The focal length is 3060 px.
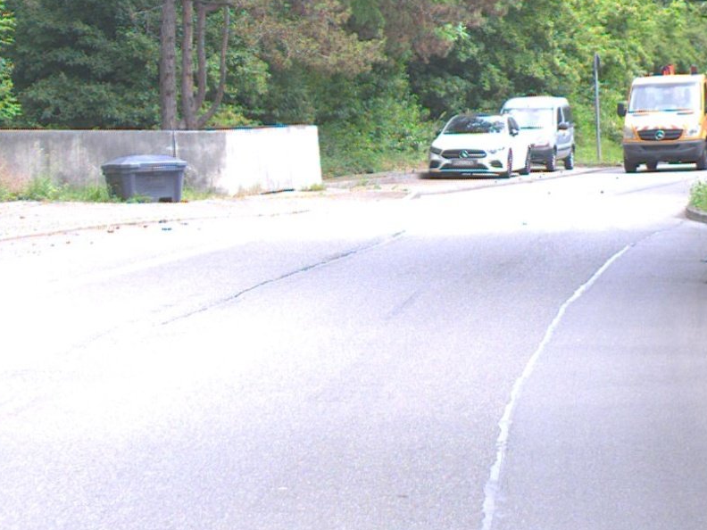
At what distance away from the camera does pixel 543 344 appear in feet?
62.9

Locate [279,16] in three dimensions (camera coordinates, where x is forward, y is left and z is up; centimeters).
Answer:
(5268, 127, 427)

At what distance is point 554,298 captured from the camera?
23.9 meters

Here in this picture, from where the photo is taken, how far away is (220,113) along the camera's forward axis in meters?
54.9

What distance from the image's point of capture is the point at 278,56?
60068 millimetres

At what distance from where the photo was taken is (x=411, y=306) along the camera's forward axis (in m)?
22.9

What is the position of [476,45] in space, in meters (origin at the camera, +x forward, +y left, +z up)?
(69.36, -2.79, 4.94)

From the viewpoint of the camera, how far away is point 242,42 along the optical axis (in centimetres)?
5991

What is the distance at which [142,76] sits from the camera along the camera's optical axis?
58.7 metres

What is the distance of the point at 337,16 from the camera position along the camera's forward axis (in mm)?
53386

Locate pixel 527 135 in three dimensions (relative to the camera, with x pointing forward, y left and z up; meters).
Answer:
(67.37, -3.83, 2.84)

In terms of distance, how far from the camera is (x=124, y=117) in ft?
188
